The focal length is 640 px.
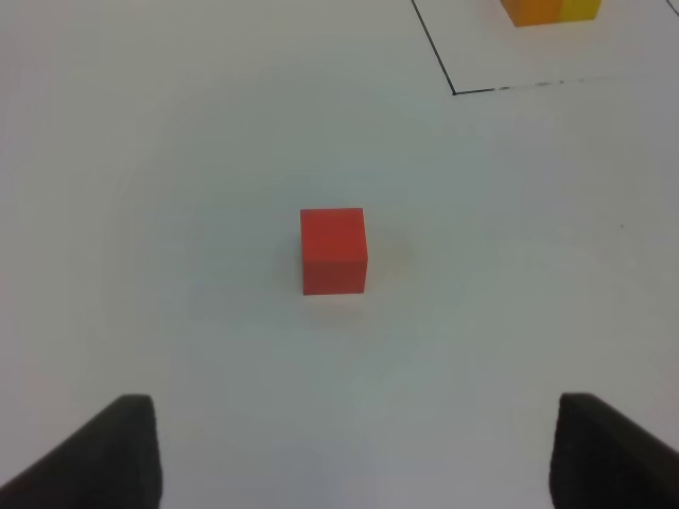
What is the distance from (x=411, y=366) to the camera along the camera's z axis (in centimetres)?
38.3

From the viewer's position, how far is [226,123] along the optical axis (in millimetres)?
503

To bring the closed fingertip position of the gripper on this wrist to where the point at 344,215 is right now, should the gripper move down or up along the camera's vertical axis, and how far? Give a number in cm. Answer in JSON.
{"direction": "up", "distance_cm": 5.6}

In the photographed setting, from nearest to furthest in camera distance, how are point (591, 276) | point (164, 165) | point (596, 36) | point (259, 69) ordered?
point (591, 276), point (164, 165), point (259, 69), point (596, 36)

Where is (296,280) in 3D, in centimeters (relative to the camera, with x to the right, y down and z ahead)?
(-3.2, 1.4, 41.7)

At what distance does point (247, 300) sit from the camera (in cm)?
40.7

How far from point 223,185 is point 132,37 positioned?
19.6cm

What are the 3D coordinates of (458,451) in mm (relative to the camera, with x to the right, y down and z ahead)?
(62, 105, 353)

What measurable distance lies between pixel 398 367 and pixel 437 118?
22.3 centimetres

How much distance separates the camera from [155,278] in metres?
0.41

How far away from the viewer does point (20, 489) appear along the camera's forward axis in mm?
86

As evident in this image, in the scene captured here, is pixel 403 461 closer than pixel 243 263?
Yes

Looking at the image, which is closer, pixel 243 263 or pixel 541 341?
pixel 541 341

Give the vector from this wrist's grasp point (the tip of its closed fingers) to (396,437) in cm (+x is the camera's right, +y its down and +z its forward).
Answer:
(2.5, 6.9, 23.3)

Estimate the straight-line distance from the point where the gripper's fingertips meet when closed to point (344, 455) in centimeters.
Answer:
23.9

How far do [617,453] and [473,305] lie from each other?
313 millimetres

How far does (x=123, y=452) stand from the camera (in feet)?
0.34

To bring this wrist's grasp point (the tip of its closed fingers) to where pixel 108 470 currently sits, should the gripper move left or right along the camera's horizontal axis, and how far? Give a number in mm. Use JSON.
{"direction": "left", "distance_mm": 39}

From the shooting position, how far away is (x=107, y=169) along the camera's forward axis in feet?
1.54

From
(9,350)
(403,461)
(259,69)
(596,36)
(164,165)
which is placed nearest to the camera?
(403,461)

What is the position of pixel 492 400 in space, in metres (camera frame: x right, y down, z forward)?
(0.085, 0.081, 0.371)

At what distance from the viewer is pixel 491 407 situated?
14.51 inches

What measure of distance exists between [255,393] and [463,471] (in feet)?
0.40

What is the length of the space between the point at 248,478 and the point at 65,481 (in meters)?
0.27

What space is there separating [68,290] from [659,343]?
0.37m

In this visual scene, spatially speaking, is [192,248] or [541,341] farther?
[192,248]

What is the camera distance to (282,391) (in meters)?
0.37
